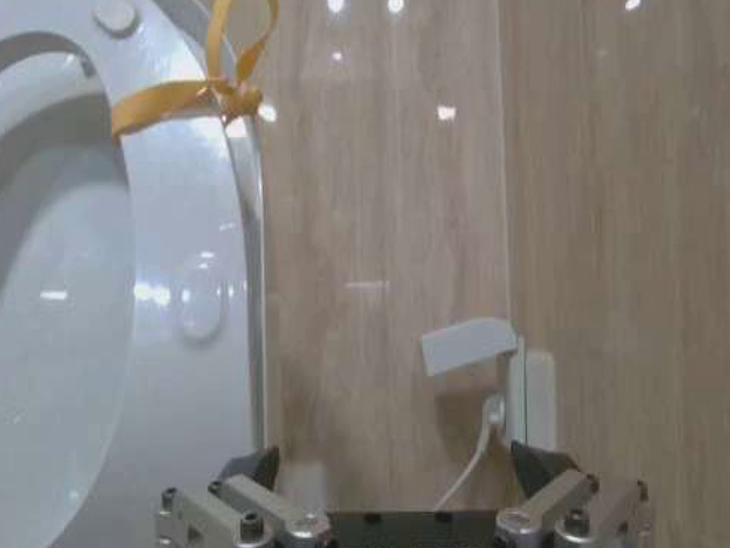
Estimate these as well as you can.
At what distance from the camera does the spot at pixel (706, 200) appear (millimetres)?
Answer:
Approx. 317 millimeters
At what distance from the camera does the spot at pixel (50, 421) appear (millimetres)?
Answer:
Approx. 389 millimeters
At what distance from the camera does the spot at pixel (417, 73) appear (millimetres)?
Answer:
Approx. 694 millimeters
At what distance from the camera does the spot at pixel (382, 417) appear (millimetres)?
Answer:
Approx. 609 millimeters
